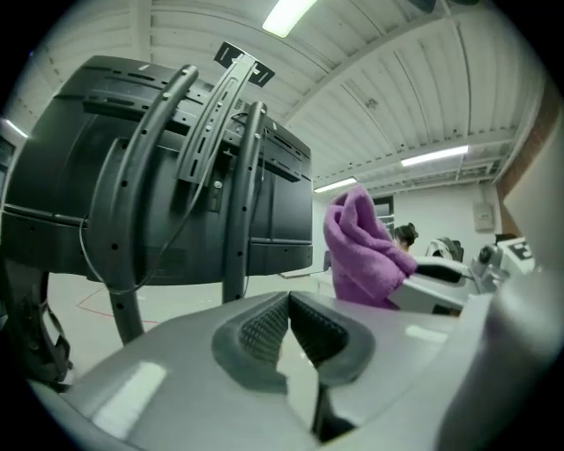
the depth at the spot at [274, 110]? No need to be exact. Answer in a sentence. -> It's 61 inches away.
Estimate the distance from the camera to the spot at [192, 169]. No need to be exact. Answer in a sentence. -> I'd say 9 inches.
How far does the spot at [360, 148] lie from the point of view of this shot? No need to be exact. Answer in a sentence. -> It's roughly 86 inches from the lens.
Need to know if the spot at [254, 238] is further from the camera than the spot at [400, 262]. (Y/N) -> Y
What is the depth value of the spot at [307, 173]? No need to be exact. Answer in a sentence. -> That's 26 inches.
The spot at [392, 299] — depth? No need to be exact. Tell me briefly. -> Around 3 inches.
The spot at [254, 238] and the spot at [400, 262]: distance? No need to be exact. Tell me briefly. -> ~15 inches
